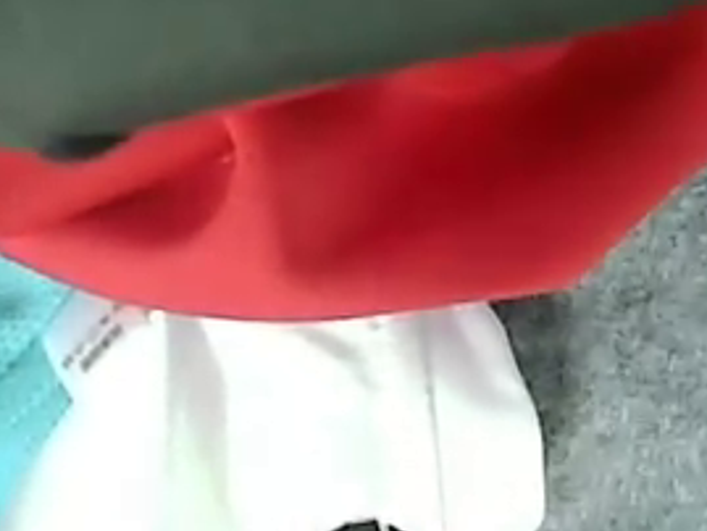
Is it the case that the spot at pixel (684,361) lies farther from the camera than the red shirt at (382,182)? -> yes
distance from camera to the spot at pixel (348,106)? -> 5.8 in
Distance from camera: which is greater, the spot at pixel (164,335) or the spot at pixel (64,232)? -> the spot at pixel (164,335)
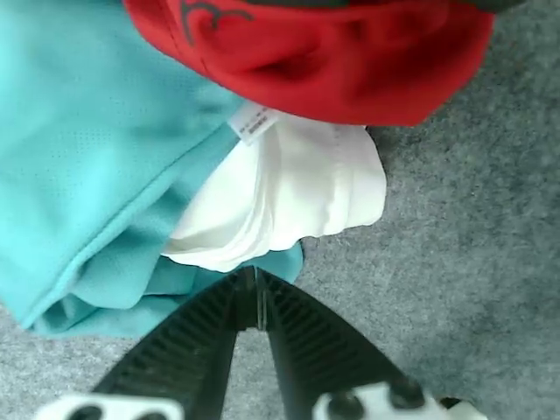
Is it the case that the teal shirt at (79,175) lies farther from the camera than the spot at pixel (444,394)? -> no
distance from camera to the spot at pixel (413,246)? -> 8.4 in
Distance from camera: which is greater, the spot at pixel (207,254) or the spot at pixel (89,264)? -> the spot at pixel (207,254)
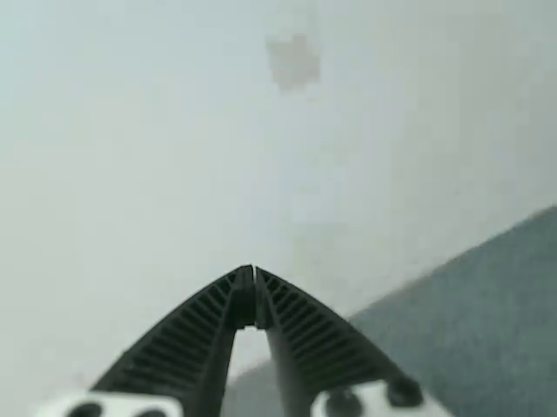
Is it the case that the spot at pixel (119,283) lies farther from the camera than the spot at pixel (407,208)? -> no
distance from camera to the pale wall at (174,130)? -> 16.3 in
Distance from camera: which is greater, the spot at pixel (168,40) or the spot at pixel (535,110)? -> the spot at pixel (535,110)
